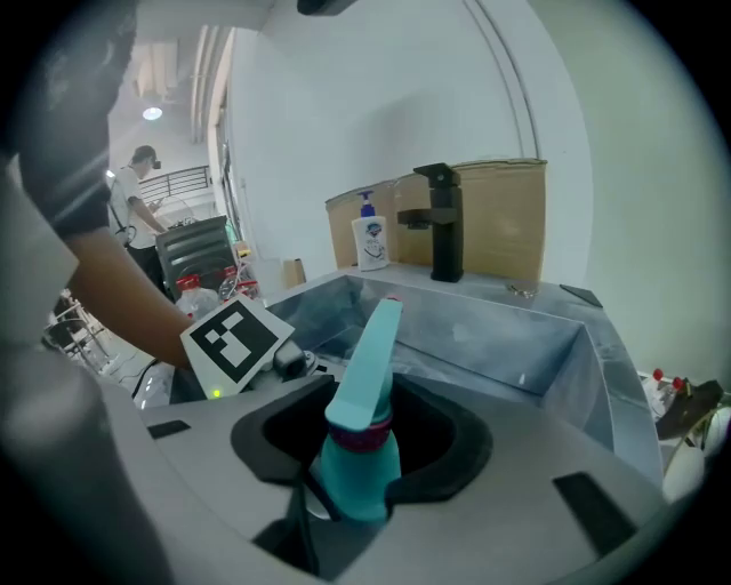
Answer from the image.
what is distance of the surface at (410, 191) to the camera
That's 0.359 m.
Tell me the distance between the camera and the brown board near (503, 211).
Around 0.242 m.
farther from camera: the surface at (237, 303) than the surface at (501, 280)? (yes/no)
No
Is it the surface at (275, 369) or the surface at (390, 130) that's closer to the camera?
The surface at (275, 369) is nearer the lens.
I'm checking: the surface at (508, 342) further than 0.4 m from the camera? (yes/no)
No
From this vantage point, how far off is the surface at (359, 235)?
0.367 m or so.
